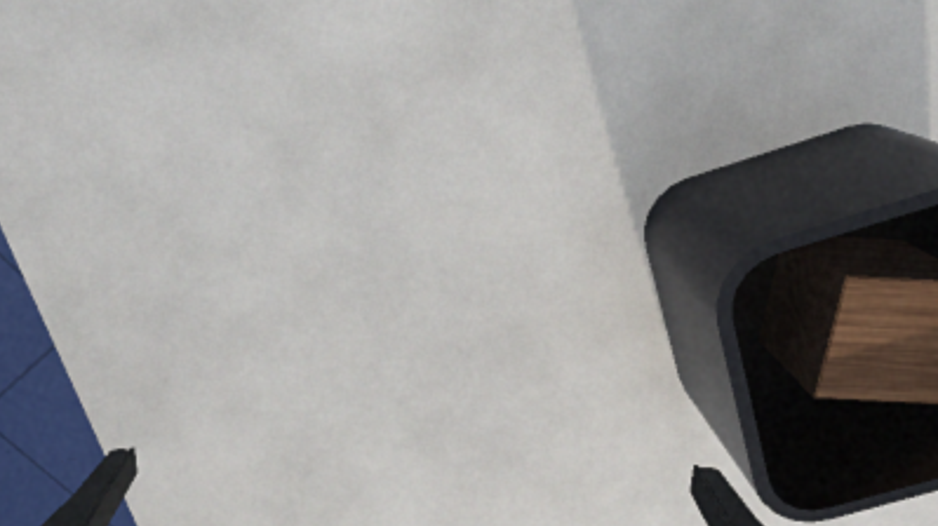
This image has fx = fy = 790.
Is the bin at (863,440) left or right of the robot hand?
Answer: right
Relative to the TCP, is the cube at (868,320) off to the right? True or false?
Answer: true
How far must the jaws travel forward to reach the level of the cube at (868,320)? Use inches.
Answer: 4.9 in
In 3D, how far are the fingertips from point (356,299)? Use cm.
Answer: 16.9 cm
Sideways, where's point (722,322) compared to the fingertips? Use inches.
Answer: right: 3.2 in
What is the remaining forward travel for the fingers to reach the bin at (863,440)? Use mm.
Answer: 127 mm
